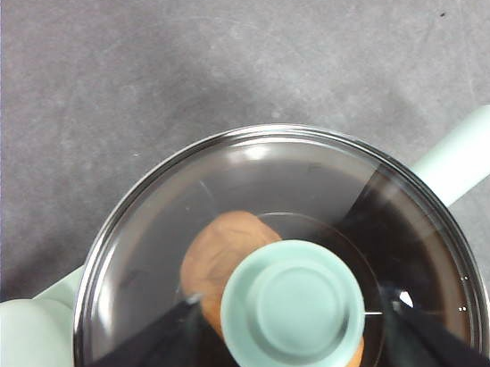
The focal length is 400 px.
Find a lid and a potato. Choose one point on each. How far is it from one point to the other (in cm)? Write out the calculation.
Lid: at (281, 279), depth ≈ 11.9 cm
Potato: at (223, 262), depth ≈ 16.7 cm
Offset across the image ≈ 2.5 cm
Depth offset = 16.7 - 11.9 = 4.8 cm
Total distance = √(offset across the image² + depth offset²) = √(2.5² + 4.8²) = 5.4 cm
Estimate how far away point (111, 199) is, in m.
0.31
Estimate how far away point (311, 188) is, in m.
0.18
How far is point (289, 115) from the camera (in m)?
0.34
